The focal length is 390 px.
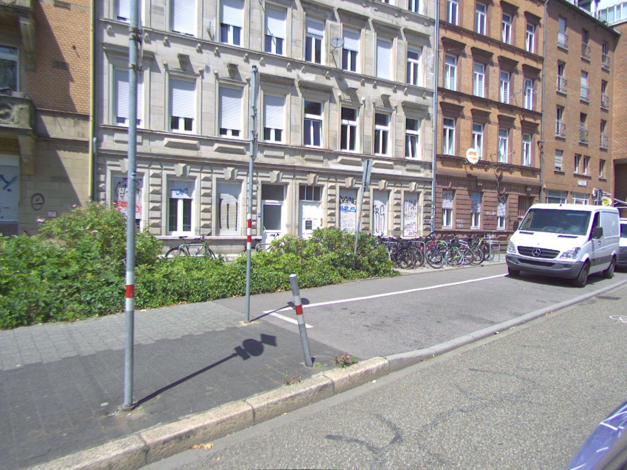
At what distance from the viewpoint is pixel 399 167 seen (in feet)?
62.2

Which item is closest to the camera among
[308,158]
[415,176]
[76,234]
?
[76,234]

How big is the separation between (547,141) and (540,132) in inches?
29.9

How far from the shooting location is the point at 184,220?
49.9 feet

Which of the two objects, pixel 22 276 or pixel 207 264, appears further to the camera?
pixel 207 264

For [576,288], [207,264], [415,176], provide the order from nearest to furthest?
1. [207,264]
2. [576,288]
3. [415,176]

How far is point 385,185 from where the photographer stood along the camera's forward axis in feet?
60.7

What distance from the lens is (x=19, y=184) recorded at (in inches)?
477

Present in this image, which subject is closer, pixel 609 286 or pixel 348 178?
pixel 609 286

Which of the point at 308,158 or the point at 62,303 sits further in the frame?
the point at 308,158

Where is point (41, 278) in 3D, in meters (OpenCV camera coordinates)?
(-4.66, 0.72, 6.52)

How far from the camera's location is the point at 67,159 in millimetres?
12611

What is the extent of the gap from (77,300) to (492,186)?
2146cm

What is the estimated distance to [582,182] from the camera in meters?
26.8

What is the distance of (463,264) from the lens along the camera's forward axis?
14.3 meters

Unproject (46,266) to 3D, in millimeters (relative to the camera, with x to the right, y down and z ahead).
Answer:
(-4367, 500, 6205)

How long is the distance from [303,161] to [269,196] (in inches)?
87.5

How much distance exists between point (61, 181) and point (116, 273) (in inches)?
283

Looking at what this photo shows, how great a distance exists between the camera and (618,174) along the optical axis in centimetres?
3142

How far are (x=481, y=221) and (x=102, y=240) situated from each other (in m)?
19.5

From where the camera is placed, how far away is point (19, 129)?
11.1m

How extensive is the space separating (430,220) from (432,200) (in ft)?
3.28

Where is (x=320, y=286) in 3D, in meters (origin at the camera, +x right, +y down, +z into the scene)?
(0.15, 1.14, 8.86)
